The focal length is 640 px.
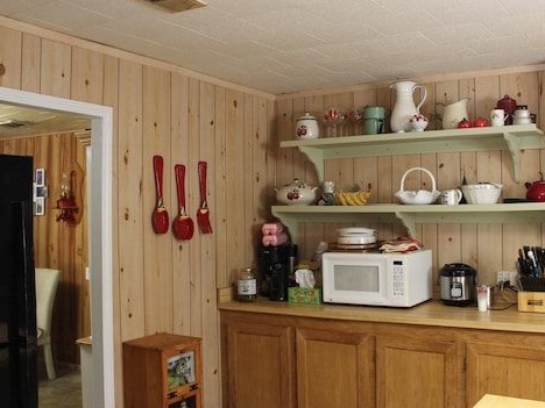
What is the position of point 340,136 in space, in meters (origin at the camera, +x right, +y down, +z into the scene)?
(0.44, -0.44, 4.15)

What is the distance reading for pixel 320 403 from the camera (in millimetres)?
3567

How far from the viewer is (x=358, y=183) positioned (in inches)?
163

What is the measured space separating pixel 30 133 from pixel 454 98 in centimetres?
394

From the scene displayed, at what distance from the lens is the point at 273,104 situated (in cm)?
443

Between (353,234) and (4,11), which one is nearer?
(4,11)

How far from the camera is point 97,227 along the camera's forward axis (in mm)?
3147

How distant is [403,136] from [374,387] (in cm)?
140

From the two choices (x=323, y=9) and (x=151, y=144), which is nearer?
(x=323, y=9)

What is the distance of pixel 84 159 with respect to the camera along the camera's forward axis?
18.6ft

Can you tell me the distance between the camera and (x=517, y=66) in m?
3.55

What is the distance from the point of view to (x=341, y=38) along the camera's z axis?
3.03 m

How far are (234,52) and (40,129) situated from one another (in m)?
3.07

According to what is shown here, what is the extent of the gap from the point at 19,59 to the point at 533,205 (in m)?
2.55

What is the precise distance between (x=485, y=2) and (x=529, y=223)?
150 cm

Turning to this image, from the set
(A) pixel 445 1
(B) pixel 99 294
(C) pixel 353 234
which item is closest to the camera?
(A) pixel 445 1

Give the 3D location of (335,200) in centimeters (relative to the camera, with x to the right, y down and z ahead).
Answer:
(40, -2, 402)

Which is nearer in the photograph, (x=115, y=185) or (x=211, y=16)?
(x=211, y=16)

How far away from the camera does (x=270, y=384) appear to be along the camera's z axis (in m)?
3.74

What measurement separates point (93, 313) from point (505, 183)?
2357 mm

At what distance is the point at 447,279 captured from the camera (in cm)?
349

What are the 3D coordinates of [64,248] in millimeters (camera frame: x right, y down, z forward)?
(-1855, 395, 5833)

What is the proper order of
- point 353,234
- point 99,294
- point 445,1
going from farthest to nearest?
point 353,234 > point 99,294 > point 445,1
